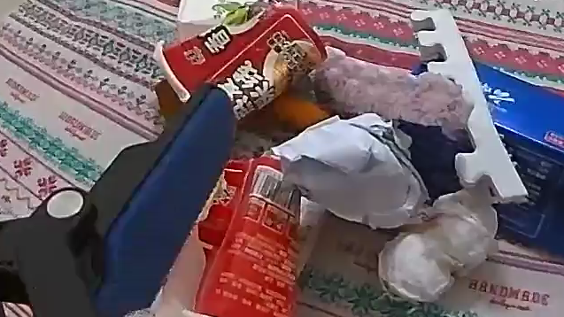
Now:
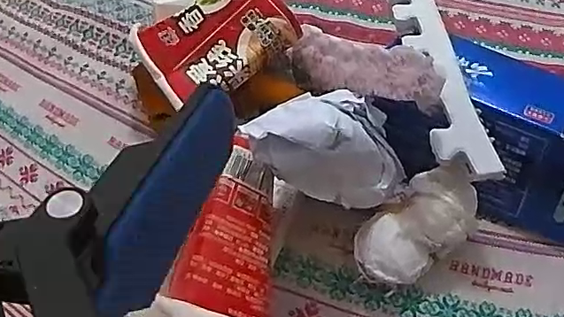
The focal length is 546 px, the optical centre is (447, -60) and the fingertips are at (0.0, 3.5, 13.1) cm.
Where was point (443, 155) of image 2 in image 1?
[467, 178]
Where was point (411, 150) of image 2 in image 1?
[434, 173]
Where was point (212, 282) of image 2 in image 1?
[241, 298]
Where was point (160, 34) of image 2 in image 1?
[186, 54]
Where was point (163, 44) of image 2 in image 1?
[189, 63]
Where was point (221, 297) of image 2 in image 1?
[250, 313]
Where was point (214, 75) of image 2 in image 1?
[240, 95]
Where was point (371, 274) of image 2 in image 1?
[394, 291]
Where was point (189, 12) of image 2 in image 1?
[215, 32]
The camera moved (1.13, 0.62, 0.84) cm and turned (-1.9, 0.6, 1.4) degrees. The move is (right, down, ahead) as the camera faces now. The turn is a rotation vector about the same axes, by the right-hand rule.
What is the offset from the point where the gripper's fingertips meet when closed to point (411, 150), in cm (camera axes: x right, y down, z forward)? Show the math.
In image 1: (434, 173)
Lens distortion: too large to triangulate
Depth by eye: about 25.0 cm
Right of the camera: about -1.7 cm
Down from the camera: about 10.2 cm
Offset = (right, down, depth) - fingertips = (-1.7, 10.2, 25.0) - (0.0, 3.5, 13.1) = (-1.7, 6.7, 11.9) cm
Would closing now pinch that exact spot? no
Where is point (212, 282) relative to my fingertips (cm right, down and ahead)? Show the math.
In image 1: (241, 298)
Lens distortion: too large to triangulate
Depth by eye: about 17.3 cm
Right of the camera: about -9.5 cm
Down from the camera: about 13.8 cm
Offset = (right, down, depth) - fingertips = (-9.5, 13.8, 17.3) - (0.0, 3.5, 13.1) = (-9.5, 10.3, 4.2) cm
Would closing now pinch that exact spot? no
